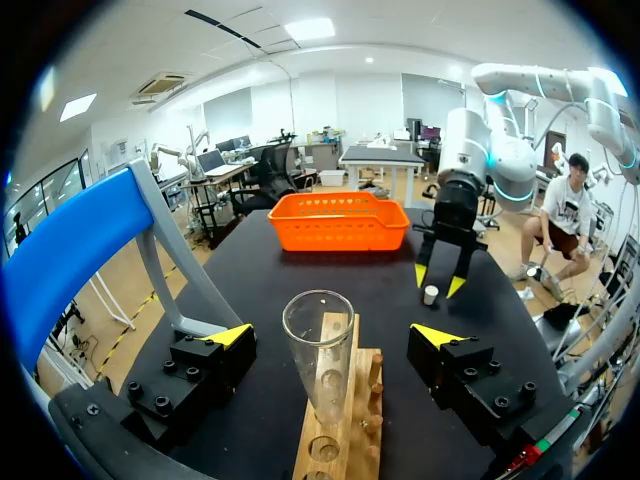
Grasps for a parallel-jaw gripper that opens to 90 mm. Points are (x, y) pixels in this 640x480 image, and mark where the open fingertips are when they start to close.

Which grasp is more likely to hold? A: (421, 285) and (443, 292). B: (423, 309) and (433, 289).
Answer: B

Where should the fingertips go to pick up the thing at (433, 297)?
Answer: [[417, 295], [440, 303]]

